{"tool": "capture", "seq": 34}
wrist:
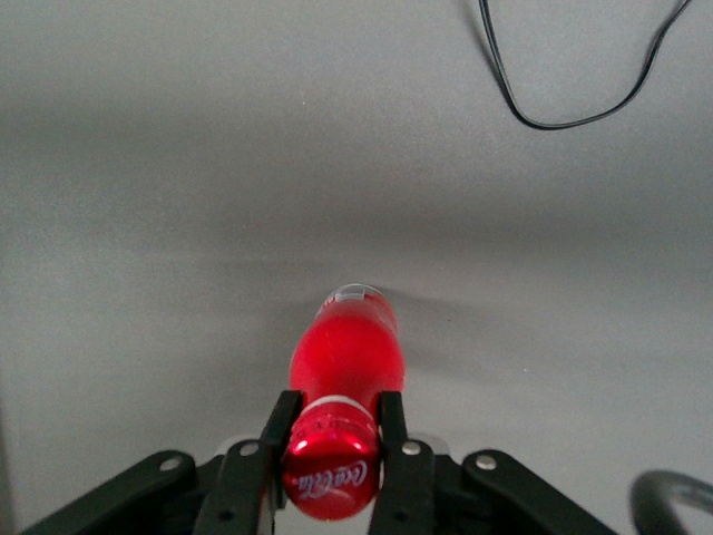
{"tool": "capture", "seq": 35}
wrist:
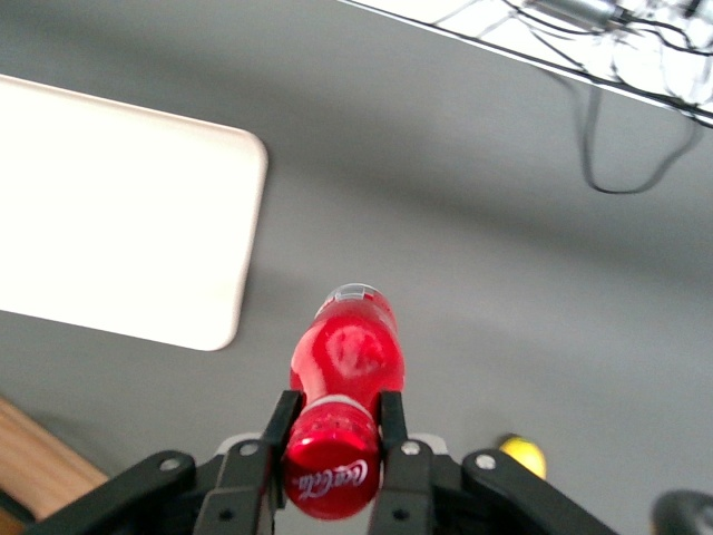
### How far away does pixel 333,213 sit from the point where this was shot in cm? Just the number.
51.0

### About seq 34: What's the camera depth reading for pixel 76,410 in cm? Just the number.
29.9

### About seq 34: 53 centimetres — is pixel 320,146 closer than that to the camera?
Yes

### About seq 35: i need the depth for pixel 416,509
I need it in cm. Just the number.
7.8

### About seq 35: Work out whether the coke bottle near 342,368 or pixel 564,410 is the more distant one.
pixel 564,410

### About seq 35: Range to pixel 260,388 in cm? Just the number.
53.4

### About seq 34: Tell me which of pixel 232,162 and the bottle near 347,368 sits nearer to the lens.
bottle near 347,368

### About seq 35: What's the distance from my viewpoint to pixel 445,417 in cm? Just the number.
54.9

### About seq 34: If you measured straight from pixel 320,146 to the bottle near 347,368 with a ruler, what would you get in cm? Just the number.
17.4

